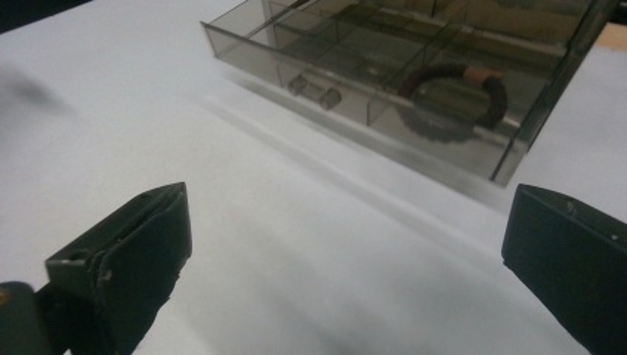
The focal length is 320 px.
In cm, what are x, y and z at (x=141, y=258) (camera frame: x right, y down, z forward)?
(-3.6, 1.7, 6.6)

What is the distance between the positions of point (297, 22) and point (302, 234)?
0.598 feet

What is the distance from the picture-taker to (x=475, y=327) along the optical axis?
147 mm

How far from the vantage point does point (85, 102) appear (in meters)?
0.294

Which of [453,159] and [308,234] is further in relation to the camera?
[308,234]

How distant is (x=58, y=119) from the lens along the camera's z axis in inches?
11.10

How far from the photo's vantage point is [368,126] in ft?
0.625

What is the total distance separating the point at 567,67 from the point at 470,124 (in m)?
0.069

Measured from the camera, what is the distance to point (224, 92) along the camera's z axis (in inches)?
11.23

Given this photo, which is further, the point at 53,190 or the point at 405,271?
the point at 53,190

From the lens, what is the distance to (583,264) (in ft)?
0.217

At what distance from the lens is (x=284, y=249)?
0.596 ft

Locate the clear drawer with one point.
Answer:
(355, 89)

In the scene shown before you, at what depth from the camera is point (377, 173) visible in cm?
21.0

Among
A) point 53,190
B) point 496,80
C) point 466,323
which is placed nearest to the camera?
point 466,323

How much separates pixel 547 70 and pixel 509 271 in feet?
0.351

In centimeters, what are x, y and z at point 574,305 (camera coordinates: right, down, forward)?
(5.6, 2.8, 6.8)
